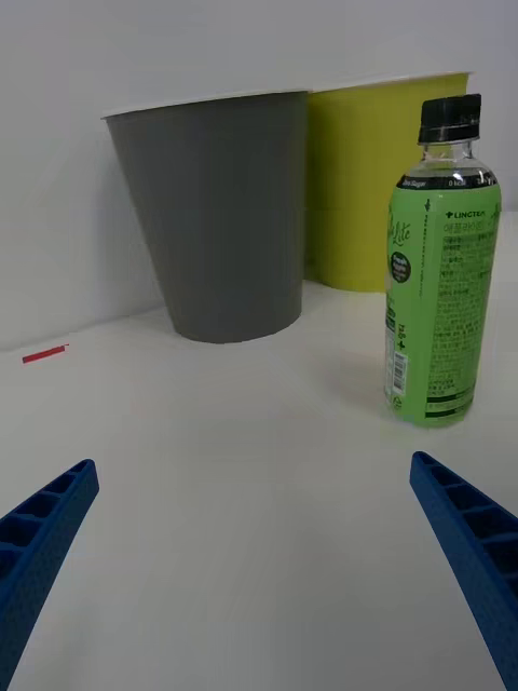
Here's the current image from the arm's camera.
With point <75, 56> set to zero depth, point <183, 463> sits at -13 centimetres.
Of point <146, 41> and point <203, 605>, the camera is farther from point <146, 41>.
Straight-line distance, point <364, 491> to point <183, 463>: 12 centimetres.
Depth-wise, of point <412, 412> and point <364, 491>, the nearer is point <364, 491>.
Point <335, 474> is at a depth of 27 centimetres.
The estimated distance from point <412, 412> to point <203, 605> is 19 centimetres.
